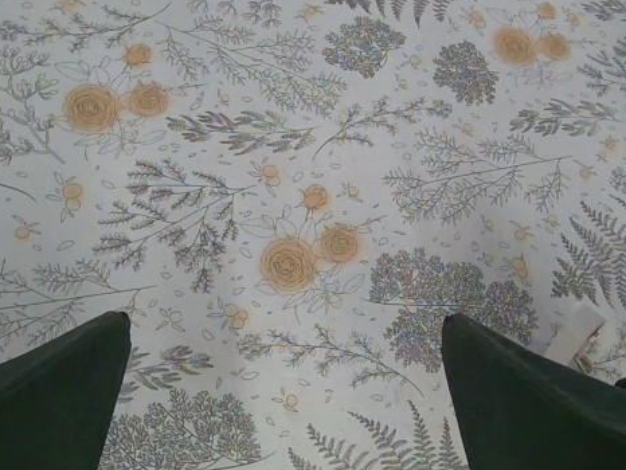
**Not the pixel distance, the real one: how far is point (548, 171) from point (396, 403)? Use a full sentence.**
Taking depth into account, point (548, 171) and point (396, 403) are 232 mm apart.

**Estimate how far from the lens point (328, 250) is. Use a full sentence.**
The scene depth at point (328, 250) is 378 mm.

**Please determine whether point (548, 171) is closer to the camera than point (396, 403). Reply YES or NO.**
NO

